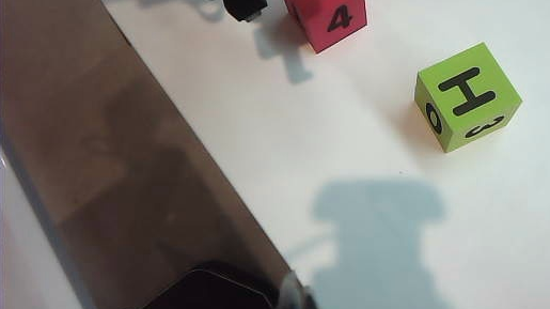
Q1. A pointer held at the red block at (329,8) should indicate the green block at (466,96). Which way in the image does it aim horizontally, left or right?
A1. right

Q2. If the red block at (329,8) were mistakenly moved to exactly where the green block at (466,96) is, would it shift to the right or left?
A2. right

